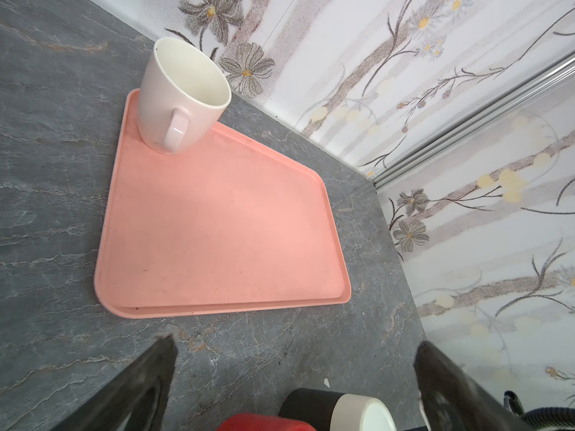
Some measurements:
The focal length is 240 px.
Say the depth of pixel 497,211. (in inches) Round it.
25 in
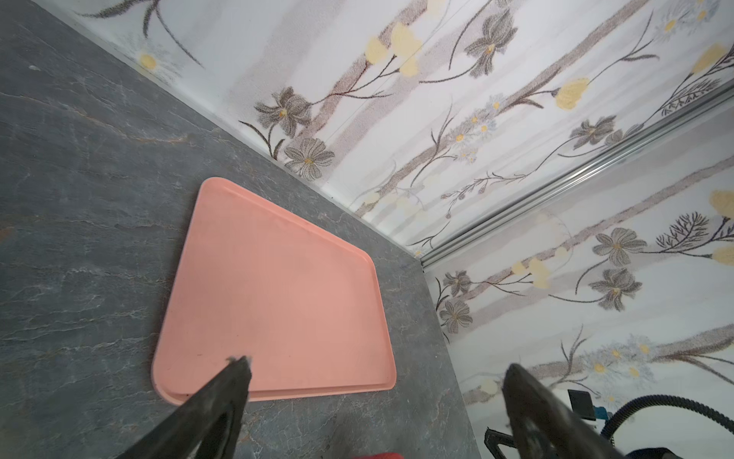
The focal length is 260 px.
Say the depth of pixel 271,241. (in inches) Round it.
16 in
